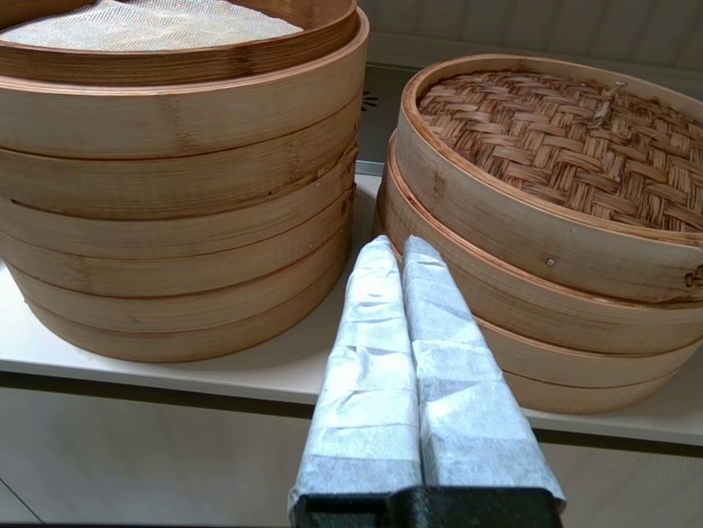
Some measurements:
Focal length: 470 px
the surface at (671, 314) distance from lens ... 26.3 cm
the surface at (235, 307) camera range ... 30.9 cm
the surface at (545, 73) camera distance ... 38.7 cm
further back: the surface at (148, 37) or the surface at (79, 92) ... the surface at (148, 37)
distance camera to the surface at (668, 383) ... 34.6 cm
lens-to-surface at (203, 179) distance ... 24.0 cm
